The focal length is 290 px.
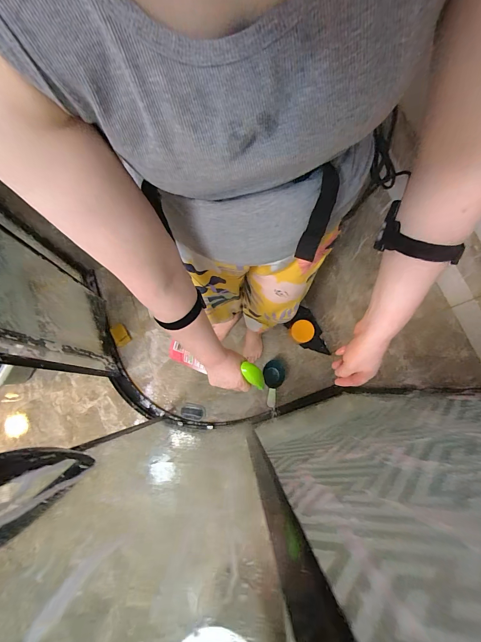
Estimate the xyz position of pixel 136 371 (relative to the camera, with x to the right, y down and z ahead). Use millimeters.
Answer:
(-507, 246, 1361)

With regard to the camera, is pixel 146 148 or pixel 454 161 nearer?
pixel 146 148

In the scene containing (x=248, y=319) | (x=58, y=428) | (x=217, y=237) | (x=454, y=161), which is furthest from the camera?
(x=58, y=428)

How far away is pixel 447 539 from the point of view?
0.767 ft

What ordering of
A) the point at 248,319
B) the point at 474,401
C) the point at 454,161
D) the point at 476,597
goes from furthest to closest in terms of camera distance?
the point at 248,319 → the point at 474,401 → the point at 454,161 → the point at 476,597

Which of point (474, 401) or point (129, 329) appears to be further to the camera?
point (129, 329)

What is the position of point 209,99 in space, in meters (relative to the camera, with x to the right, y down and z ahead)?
(-0.022, -0.155, 0.205)

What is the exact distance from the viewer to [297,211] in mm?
397

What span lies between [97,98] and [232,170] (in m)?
0.11

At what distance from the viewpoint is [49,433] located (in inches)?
50.39

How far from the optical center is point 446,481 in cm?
31.8

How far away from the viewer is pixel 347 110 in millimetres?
233

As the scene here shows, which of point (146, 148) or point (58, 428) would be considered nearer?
point (146, 148)

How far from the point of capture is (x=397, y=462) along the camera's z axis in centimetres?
40.5

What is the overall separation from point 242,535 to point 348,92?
62.35 inches

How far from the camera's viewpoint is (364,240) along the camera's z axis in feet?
2.65

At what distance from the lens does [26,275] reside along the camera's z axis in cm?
91.2

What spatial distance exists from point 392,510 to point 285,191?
37.7 centimetres

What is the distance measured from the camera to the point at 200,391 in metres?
1.35

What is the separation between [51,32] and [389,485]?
0.49m

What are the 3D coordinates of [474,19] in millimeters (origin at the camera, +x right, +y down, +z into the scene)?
(172, -222, 229)

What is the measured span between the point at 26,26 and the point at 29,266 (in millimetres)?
994

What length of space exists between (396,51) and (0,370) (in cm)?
147.3
